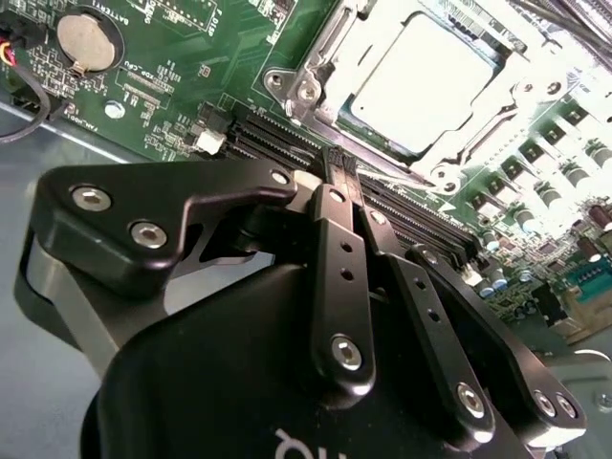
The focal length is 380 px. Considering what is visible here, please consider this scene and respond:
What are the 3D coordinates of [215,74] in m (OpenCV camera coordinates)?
(-0.035, -0.061, 0.149)

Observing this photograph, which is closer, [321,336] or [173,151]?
[321,336]

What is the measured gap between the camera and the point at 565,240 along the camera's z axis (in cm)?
20.1

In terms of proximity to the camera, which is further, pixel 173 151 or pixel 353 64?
pixel 173 151

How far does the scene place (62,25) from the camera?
133mm

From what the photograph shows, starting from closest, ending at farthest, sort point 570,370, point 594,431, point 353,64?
point 353,64
point 594,431
point 570,370

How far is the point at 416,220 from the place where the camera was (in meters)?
0.192

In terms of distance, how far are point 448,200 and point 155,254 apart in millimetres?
153

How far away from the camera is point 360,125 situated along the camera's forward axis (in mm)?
159

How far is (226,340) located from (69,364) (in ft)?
0.814

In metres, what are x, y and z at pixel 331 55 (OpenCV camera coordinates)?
(0.010, -0.062, 0.137)

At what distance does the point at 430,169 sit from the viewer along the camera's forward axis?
0.168 m

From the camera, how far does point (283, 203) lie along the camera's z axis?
0.376ft

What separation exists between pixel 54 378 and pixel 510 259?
0.304 metres

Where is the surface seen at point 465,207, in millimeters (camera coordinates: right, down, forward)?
(80, -10, 188)

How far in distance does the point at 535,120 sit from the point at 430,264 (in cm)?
8.7

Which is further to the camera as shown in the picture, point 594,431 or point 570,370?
point 570,370

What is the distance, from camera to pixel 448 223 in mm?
195

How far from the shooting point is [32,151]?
147mm

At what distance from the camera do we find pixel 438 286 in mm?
116

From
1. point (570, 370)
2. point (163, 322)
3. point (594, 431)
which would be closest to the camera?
point (163, 322)

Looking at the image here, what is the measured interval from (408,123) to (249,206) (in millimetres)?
80
